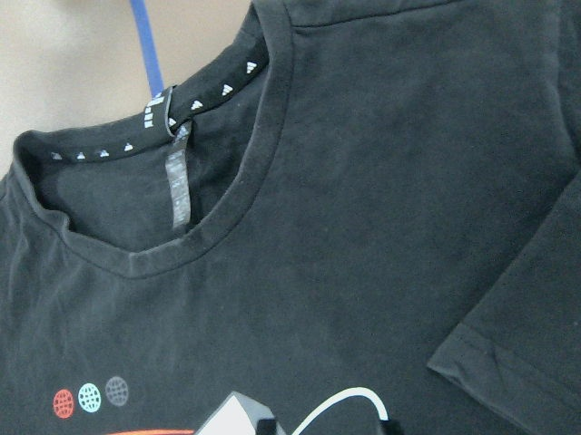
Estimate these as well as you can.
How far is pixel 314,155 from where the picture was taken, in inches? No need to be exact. Approx. 9 in
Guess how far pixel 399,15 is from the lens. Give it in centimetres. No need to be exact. Approx. 21 cm
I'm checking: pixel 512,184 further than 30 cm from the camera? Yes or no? No
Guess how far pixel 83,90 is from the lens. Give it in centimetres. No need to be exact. Approx. 29 cm
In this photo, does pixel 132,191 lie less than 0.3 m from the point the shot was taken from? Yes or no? Yes
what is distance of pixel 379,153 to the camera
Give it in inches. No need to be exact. Approx. 8 in
